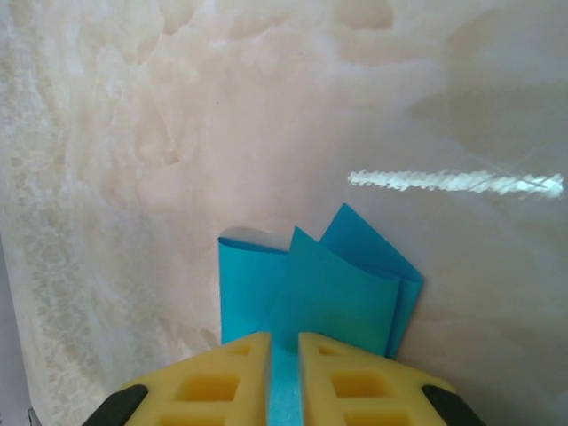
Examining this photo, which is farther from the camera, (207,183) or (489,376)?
(207,183)

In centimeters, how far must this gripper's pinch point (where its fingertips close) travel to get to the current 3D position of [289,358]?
0.3

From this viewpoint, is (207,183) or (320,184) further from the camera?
(207,183)

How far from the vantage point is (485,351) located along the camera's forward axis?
0.07 meters

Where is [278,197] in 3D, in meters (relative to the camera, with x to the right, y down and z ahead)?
(-0.002, -0.005, 0.098)

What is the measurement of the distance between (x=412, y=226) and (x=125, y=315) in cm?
17.3

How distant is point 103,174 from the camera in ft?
0.59

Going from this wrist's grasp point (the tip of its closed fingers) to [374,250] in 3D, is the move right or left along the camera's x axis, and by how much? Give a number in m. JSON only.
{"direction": "right", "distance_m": 0.019}

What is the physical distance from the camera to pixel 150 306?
0.17m

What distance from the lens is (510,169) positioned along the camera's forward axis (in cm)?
6.0

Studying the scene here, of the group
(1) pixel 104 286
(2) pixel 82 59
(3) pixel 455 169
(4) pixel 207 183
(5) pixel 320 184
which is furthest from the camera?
(1) pixel 104 286

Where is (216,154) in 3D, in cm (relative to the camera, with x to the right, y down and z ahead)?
(-2.2, -2.0, 11.4)

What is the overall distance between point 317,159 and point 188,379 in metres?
0.06

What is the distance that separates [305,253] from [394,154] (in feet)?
0.10

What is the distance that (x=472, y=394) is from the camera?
69 mm

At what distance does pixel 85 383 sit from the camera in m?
0.28

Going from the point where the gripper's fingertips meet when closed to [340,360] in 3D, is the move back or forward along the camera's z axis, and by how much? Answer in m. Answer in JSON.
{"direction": "back", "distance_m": 0.020}

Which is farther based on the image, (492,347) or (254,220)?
(254,220)

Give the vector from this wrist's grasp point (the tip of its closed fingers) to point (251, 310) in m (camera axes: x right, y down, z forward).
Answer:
(-0.011, -0.006, 0.015)

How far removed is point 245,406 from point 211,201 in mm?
74

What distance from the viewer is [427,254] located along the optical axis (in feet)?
0.23

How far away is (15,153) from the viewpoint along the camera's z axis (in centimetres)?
32.3

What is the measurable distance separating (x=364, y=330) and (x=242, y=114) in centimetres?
6.8

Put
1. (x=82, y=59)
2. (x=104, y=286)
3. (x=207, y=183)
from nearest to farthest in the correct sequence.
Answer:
(x=207, y=183)
(x=82, y=59)
(x=104, y=286)

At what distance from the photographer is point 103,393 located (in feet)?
0.80

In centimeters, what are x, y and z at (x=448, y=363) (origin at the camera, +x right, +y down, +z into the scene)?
(3.4, 3.0, 7.2)

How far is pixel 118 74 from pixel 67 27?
0.07 metres
